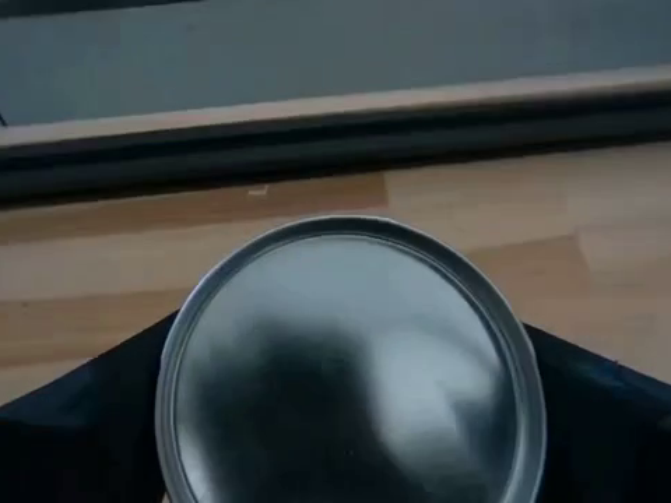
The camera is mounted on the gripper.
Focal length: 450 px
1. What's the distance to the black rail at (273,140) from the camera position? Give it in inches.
7.5
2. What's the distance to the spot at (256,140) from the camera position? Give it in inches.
7.5
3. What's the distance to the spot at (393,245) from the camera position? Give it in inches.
3.6
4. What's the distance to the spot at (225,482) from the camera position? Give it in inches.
2.8
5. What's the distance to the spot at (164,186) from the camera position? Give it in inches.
7.6
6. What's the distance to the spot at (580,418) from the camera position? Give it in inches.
2.9
